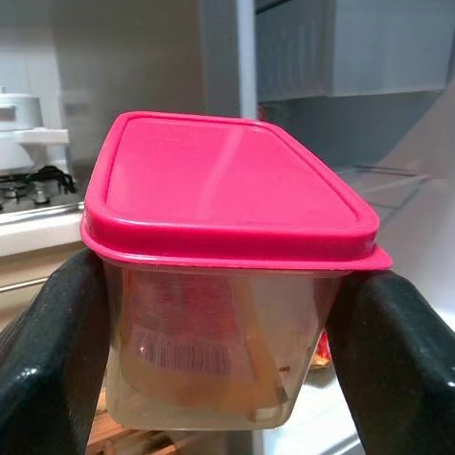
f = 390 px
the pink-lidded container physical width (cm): 5.3
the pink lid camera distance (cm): 8.4
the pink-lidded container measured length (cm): 10.9
